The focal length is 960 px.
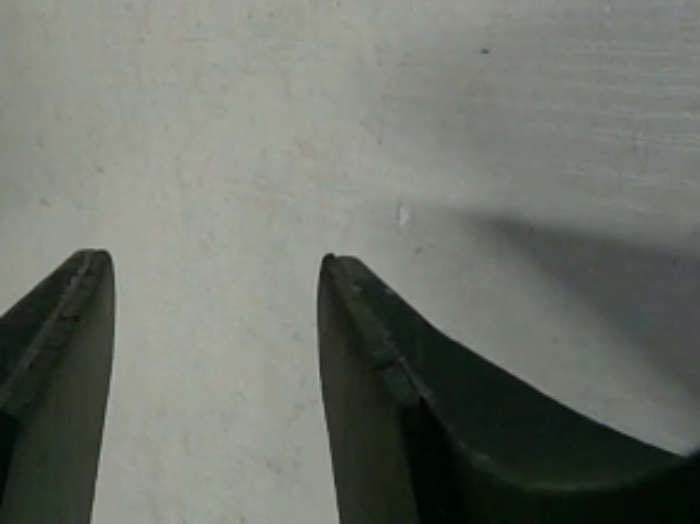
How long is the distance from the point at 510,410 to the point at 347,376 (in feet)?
0.094

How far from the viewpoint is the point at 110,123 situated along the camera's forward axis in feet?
0.787

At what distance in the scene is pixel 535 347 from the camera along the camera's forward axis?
0.160m

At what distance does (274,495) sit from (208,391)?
1.18 inches

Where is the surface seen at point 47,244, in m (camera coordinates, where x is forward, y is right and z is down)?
(0.291, -0.094, -0.005)

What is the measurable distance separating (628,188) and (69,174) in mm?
173

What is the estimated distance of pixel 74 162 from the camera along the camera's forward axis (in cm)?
26.2

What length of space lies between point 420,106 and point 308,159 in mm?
32

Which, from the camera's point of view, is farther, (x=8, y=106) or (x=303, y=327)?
(x=8, y=106)

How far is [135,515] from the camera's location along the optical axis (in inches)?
11.68

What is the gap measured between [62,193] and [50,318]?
0.568 ft

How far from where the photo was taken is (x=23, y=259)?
30.9 cm

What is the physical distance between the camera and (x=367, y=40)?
166 millimetres

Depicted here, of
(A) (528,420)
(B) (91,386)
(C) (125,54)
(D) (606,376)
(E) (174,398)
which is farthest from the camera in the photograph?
(E) (174,398)

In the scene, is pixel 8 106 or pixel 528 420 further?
pixel 8 106

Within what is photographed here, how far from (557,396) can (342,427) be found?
5.5cm

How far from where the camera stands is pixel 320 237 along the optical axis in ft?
0.628

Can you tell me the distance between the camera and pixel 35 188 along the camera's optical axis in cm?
28.7

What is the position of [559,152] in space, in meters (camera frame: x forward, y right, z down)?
(0.145, 0.030, -0.016)

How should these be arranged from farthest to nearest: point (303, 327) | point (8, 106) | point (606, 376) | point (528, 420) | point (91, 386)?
point (8, 106) → point (303, 327) → point (606, 376) → point (91, 386) → point (528, 420)

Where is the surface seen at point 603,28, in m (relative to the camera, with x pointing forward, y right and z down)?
(0.133, 0.034, -0.032)

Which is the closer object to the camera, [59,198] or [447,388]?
[447,388]

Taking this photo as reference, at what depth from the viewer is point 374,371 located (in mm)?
96
